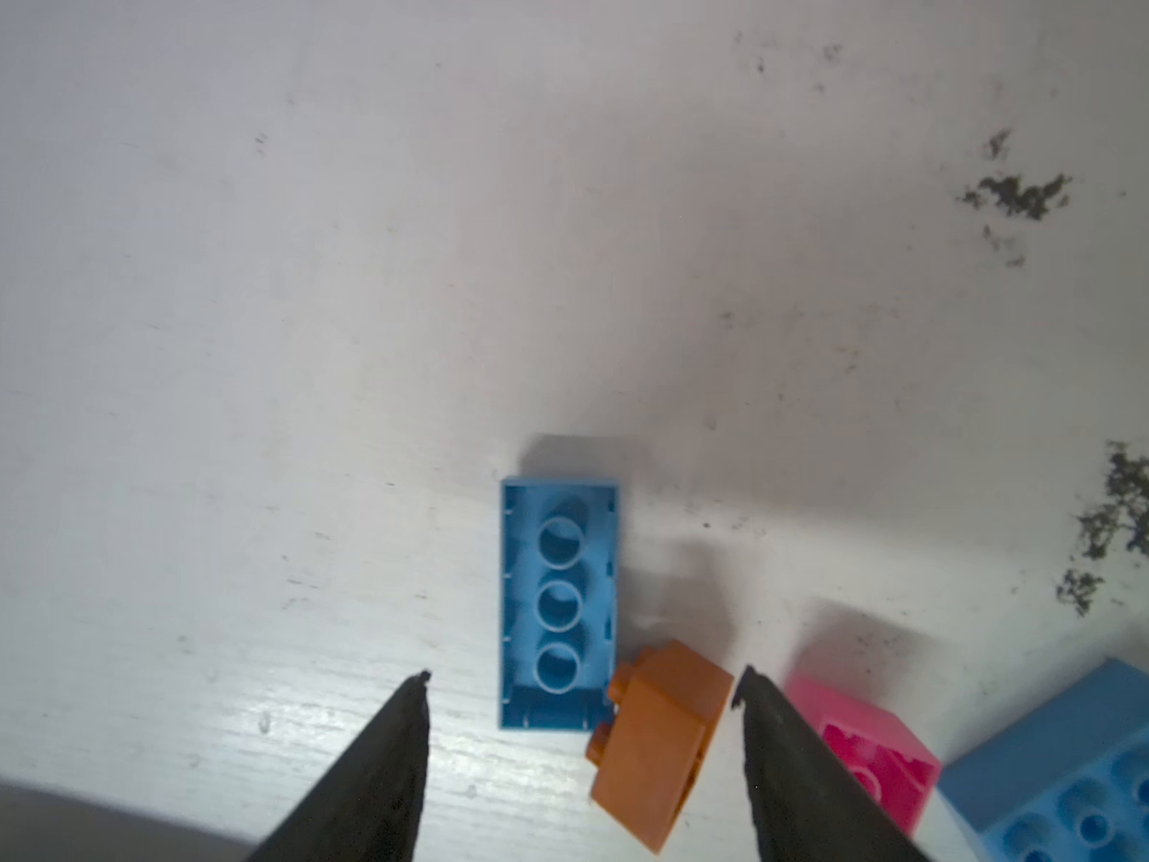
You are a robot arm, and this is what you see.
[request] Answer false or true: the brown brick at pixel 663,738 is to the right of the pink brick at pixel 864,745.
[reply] false
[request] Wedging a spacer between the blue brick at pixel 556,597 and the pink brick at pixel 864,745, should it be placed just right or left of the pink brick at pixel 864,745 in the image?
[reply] left
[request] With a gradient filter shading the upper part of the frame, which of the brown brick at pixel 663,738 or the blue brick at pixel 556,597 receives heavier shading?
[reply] the blue brick
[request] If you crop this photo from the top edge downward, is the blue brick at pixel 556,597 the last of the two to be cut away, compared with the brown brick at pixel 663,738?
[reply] no
